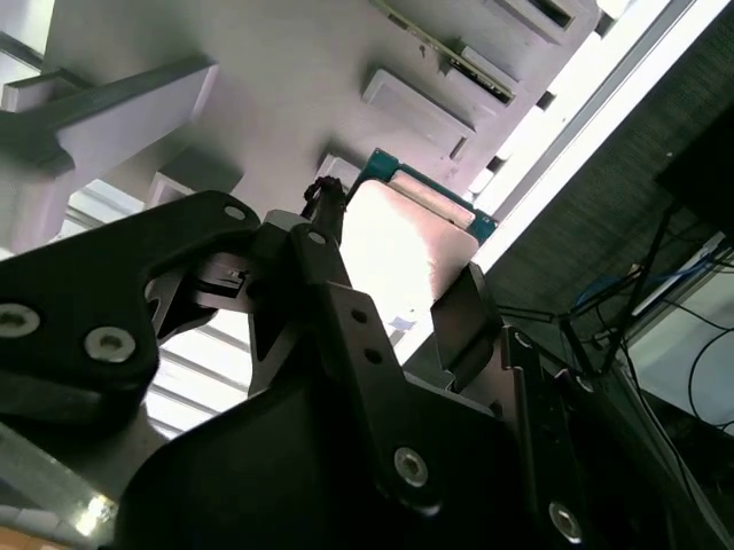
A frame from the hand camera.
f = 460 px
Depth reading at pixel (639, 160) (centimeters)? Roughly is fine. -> Approx. 108 cm
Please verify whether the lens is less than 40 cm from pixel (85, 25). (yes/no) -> Yes
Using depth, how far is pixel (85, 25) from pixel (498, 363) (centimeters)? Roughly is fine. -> Approx. 24 cm
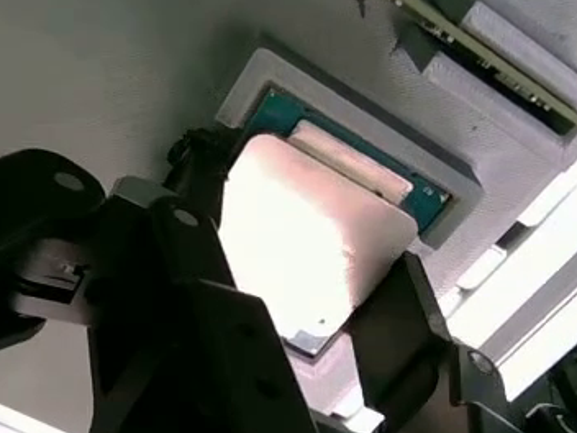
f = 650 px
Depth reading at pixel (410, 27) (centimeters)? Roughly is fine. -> Approx. 14 cm
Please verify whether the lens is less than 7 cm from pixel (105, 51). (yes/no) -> No
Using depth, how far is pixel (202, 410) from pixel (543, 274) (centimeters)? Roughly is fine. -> Approx. 12 cm
